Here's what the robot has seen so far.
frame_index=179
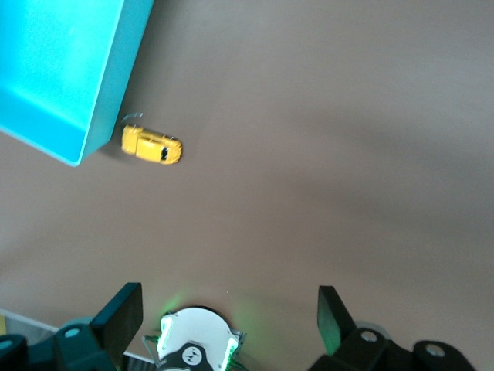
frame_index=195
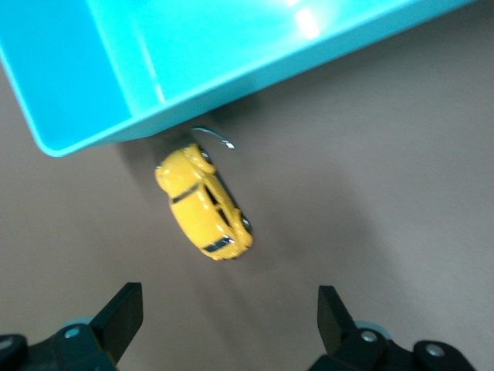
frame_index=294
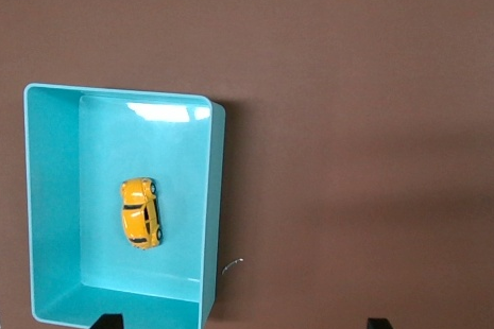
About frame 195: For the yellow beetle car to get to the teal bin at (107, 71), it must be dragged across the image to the left.
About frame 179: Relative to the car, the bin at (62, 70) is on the left in the image.
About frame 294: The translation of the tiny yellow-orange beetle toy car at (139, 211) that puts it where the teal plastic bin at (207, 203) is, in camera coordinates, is 10.7 centimeters right, 1.5 centimeters up and 6.6 centimeters back.
